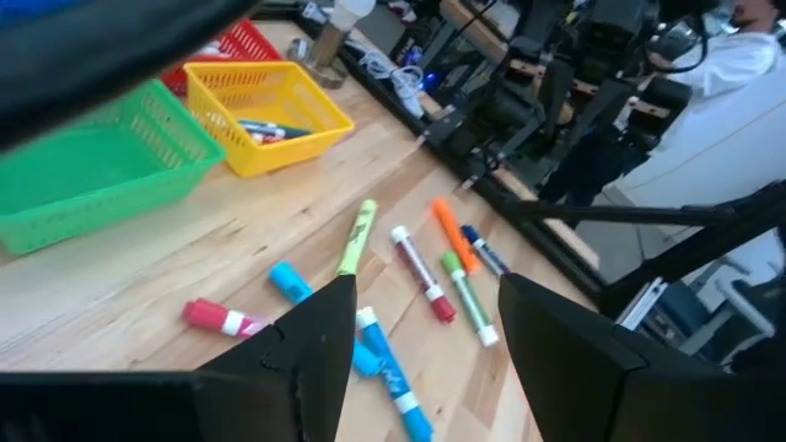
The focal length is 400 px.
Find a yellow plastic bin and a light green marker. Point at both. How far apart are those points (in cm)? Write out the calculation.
Yellow plastic bin: pixel (265, 91), depth ≈ 46.7 cm
Light green marker: pixel (451, 263), depth ≈ 48.6 cm
Difference across the image ≈ 30.1 cm
Depth difference = 48.6 - 46.7 = 1.9 cm
Total distance = √(difference across the image² + depth difference²) = √(30.1² + 1.9²) = 30.2 cm
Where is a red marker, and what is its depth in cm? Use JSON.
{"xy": [205, 313], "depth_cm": 27.6}
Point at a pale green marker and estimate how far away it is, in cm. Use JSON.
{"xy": [356, 244], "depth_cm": 40.3}
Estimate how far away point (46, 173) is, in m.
0.286
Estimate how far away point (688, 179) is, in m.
3.259
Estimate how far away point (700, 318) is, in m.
1.897
